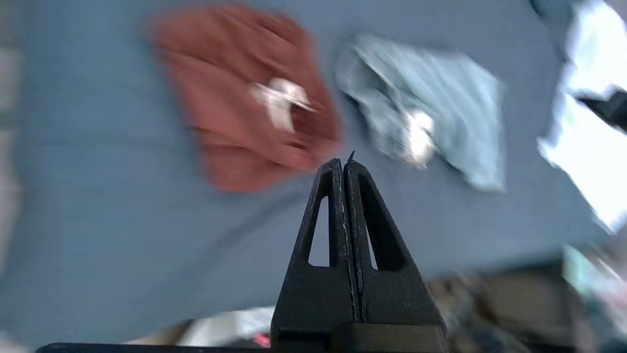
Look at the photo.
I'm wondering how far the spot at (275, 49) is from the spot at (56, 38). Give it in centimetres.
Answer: 23.3 cm
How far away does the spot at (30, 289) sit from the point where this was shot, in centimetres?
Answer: 32.3 cm
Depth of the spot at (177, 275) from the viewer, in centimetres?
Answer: 38.5 cm
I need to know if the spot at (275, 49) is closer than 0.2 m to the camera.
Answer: nope
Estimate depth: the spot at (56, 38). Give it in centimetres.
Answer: 33.3 cm
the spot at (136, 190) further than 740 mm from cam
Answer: nope
